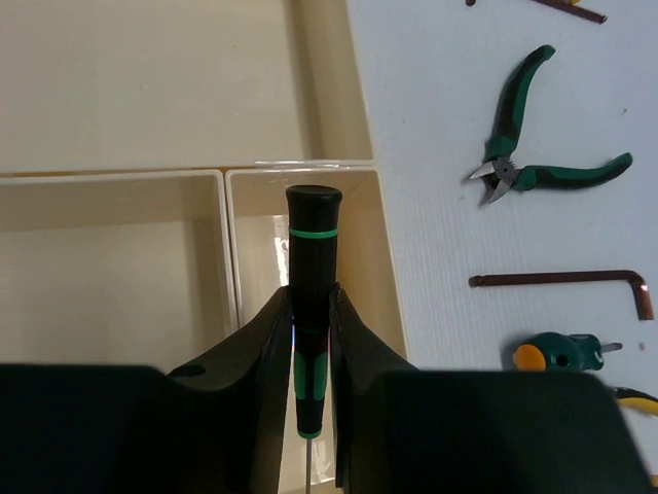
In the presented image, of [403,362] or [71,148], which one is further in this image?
[71,148]

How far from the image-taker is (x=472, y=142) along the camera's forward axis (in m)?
0.306

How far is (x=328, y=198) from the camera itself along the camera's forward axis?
123mm

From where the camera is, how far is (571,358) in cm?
25.5

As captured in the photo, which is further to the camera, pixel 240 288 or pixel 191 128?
pixel 191 128

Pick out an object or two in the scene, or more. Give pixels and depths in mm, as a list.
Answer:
- short green screwdriver [560,353]: 254 mm

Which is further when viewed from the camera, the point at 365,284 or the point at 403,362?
the point at 365,284

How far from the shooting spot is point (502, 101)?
323mm

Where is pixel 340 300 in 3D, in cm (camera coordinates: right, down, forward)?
(0.4, 1.5, 12.8)

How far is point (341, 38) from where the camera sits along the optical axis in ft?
0.732

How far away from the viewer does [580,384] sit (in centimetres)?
3.4

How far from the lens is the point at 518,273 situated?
0.963 ft

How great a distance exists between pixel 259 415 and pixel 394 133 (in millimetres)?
253

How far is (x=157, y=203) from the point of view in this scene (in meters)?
0.198

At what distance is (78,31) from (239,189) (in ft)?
0.502

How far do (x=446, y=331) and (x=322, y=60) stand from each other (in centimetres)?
19.4

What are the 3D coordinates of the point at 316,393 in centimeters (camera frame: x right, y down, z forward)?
(-0.5, 5.1, 14.6)

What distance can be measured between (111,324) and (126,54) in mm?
163
